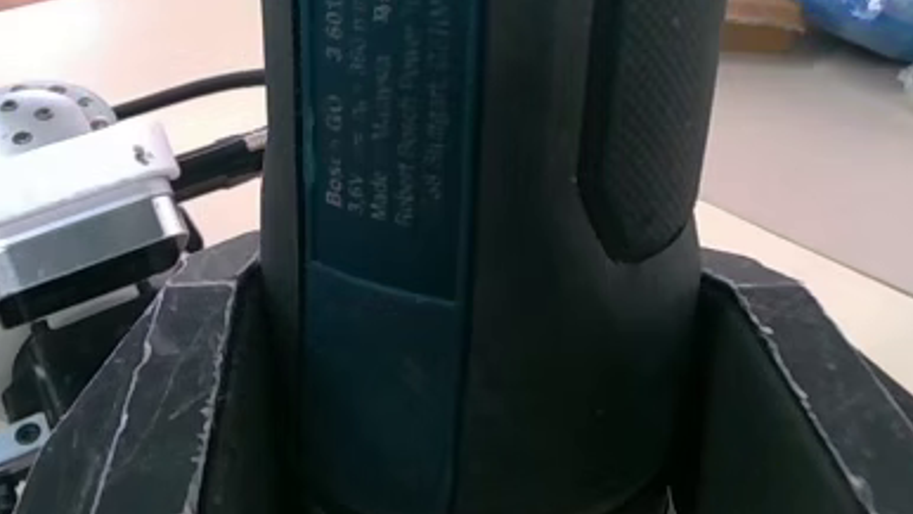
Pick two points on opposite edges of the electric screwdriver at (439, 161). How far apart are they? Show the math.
True span ≈ 3.2 cm
Opposite edges: (266, 161), (701, 161)
Span in the image = 701 - 266 = 435 px
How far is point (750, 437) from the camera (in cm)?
7.0
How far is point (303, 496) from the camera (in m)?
0.080
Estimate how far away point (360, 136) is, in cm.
6.5
